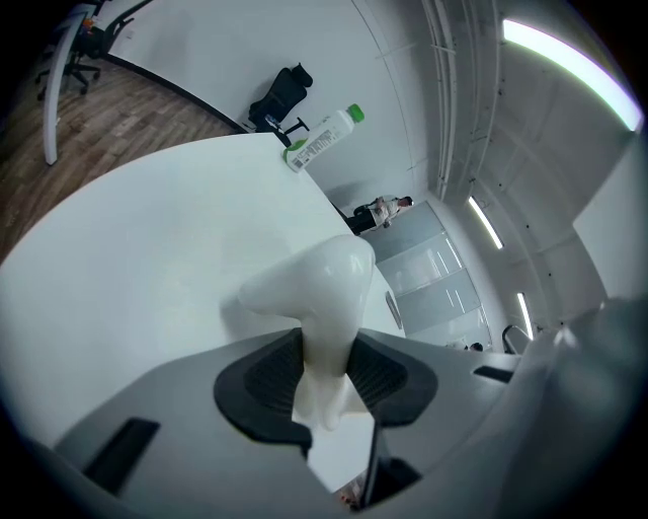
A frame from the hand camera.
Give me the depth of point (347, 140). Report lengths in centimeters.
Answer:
approximately 217.7 cm
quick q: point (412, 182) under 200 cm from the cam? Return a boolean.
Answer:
false
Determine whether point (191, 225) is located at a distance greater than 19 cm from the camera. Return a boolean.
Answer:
false
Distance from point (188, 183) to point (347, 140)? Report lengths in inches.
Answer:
approximately 113.4 in
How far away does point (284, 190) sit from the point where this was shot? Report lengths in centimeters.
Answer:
approximately 23.7 cm
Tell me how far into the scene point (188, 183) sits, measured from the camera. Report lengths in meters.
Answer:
approximately 0.099 m
